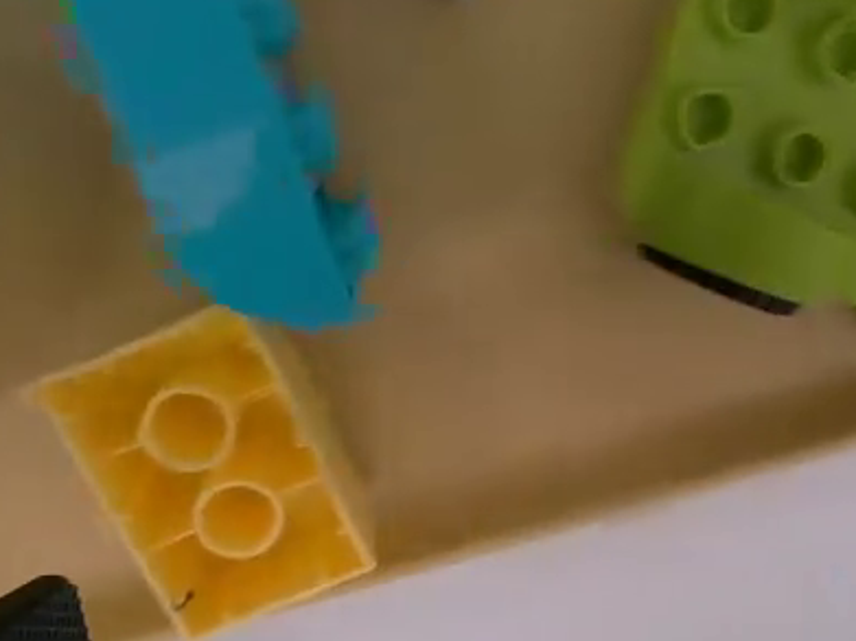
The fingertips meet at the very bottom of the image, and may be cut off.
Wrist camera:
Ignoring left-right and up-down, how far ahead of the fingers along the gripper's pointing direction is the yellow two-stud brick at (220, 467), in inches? 1.5 inches.
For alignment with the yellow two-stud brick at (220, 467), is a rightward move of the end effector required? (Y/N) N
